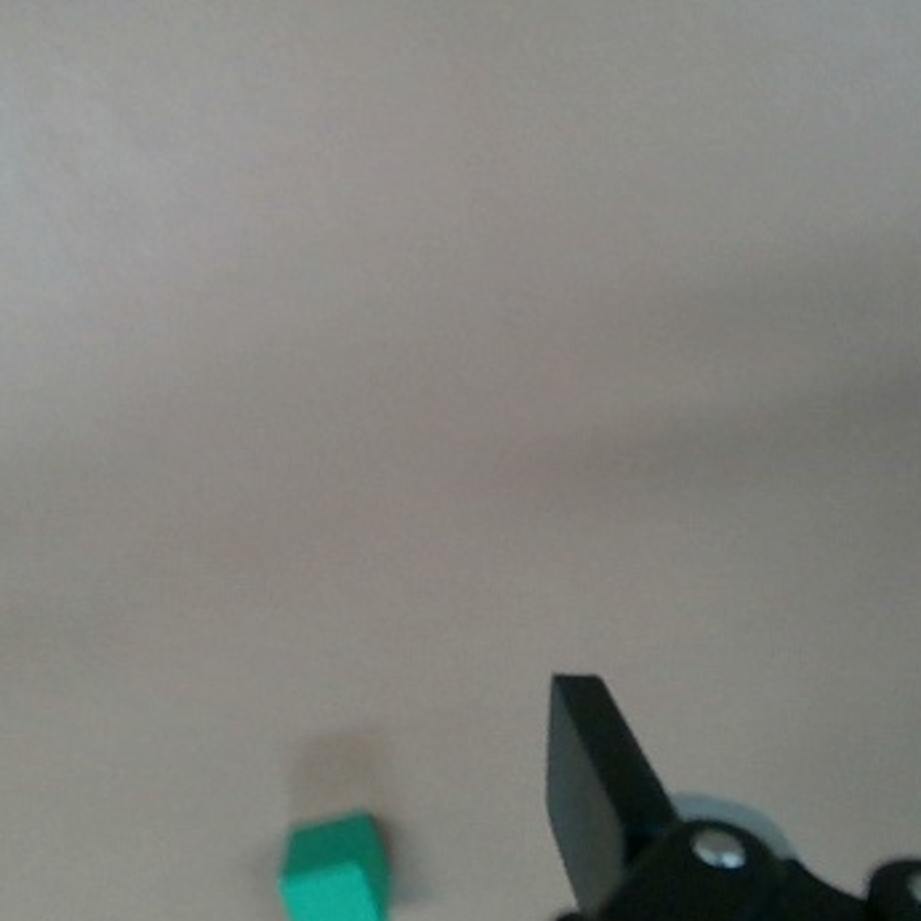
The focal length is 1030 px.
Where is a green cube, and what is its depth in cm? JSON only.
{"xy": [334, 879], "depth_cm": 55.7}
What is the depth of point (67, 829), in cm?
61.9
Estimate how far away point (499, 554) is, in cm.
56.7
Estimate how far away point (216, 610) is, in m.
0.59
